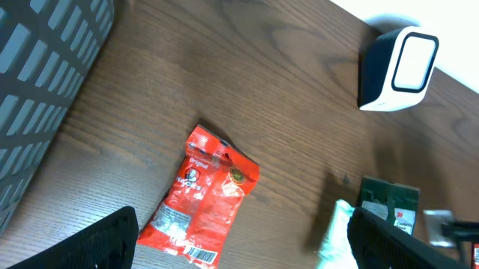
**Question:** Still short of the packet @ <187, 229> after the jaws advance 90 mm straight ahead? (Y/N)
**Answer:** Y

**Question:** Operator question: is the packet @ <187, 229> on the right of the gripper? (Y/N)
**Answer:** N

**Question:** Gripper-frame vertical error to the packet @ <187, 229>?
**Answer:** down: 162 mm

